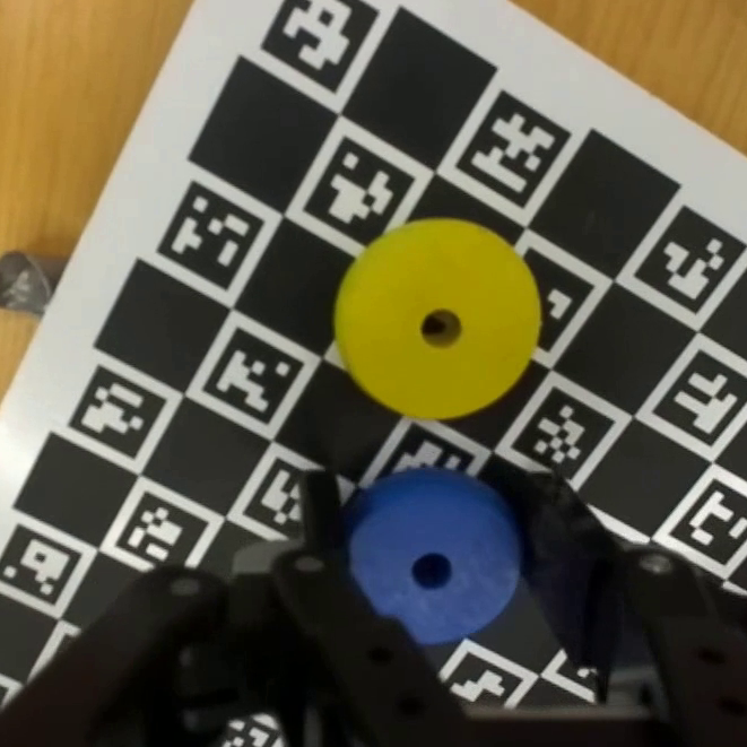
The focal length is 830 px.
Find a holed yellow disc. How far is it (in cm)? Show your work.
Location: (439, 303)
Opposite edges: (366, 390), (510, 245)
Size in the image = √((510 − 366)² + (390 − 245)²) = 204 px
Actual size ≈ 3.6 cm
Distance from the camera = focal length × actual size ÷ size in the image = 830 × 3.6 ÷ 204 = 14.6 cm
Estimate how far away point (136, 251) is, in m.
0.154
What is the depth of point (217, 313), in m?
0.158
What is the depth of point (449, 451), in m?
0.168
